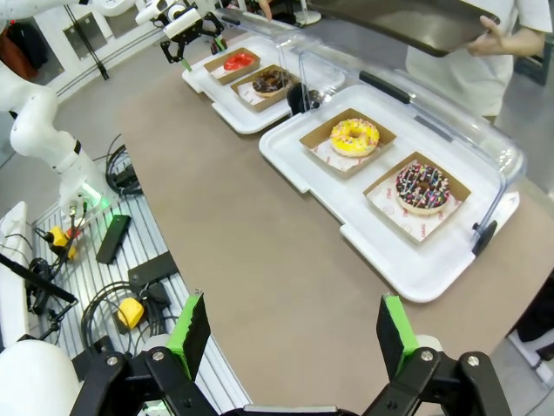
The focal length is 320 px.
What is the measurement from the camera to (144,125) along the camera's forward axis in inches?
32.83

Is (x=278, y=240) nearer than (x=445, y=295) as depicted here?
No

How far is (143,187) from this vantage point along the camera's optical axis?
0.681 meters

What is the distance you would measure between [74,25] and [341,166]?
166.58 inches

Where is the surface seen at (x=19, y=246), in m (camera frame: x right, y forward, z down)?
(-0.856, 0.796, 0.122)

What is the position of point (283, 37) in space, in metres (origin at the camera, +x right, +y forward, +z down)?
(0.013, 0.574, -0.342)

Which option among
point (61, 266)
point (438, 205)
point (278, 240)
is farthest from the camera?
point (61, 266)

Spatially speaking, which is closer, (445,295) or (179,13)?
(445,295)

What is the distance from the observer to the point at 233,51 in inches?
36.24

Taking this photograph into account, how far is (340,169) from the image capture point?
0.558m

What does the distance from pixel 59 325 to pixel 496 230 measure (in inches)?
37.49

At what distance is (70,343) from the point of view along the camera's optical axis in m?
0.640

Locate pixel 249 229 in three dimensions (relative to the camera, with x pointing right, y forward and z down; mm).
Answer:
(-48, 553, 38)

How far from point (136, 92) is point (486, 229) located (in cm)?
328.4

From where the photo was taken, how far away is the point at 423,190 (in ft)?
1.558

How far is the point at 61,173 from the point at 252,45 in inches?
28.61

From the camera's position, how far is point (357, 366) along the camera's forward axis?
1.261 feet

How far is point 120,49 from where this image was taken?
354.9 centimetres

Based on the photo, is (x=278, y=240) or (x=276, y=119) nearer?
(x=278, y=240)

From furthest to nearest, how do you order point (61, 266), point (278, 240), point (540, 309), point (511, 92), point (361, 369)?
point (511, 92) > point (540, 309) > point (61, 266) > point (278, 240) > point (361, 369)

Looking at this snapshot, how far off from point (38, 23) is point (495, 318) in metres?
4.692

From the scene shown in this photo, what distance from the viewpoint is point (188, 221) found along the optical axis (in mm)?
594

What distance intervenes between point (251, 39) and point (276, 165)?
628mm
